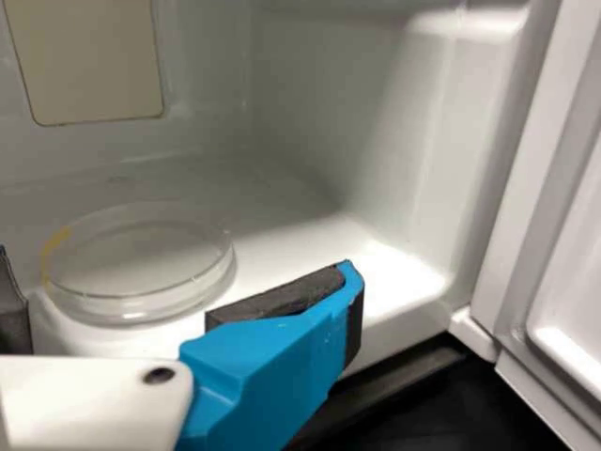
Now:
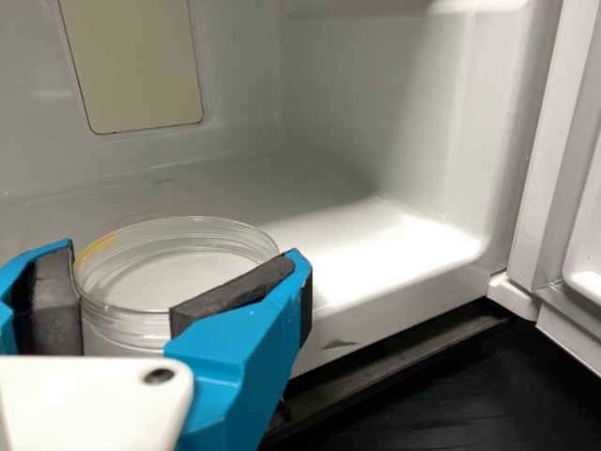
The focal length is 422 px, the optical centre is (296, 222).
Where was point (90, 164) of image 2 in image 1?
[33, 158]
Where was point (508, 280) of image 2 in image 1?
[470, 317]
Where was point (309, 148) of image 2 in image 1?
[276, 153]
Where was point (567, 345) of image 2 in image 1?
[526, 393]
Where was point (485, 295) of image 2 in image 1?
[446, 329]
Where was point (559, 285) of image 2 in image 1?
[521, 334]
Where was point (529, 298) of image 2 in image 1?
[489, 339]
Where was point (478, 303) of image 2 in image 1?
[439, 336]
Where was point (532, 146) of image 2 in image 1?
[506, 186]
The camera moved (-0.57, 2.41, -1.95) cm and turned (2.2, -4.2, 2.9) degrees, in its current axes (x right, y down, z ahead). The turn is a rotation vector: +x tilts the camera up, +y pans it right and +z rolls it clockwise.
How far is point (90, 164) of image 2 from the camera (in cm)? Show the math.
Same point in image 1: (33, 158)
Lens distortion: small
Corrected for the turn = (33, 158) rotated by (-2.2, 4.2, -2.9) degrees = (73, 189)
Parallax in y = 189 − 164 = 25 px
Pixels from centre = 189 − 222 = -33 px
Depth = (focal length × move down − pixels from centre × move ahead) / parallax = (422 × 2.41 − (-33) × (-1.95)) / 25 = (1017.02 − 64.35) / 25 = 952.67 / 25 = 38.1 cm
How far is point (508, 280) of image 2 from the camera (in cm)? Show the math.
Same point in image 1: (470, 317)
Lens distortion: small
Corrected for the turn = (470, 317) rotated by (-2.2, 4.2, -2.9) degrees = (515, 328)
Parallax in y = 328 − 280 = 48 px
Pixels from centre = 328 − 222 = 106 px
Depth = (focal length × move down − pixels from centre × move ahead) / parallax = (422 × 2.41 − 106 × (-1.95)) / 48 = (1017.02 − (-206.7)) / 48 = 1223.72 / 48 = 25.5 cm
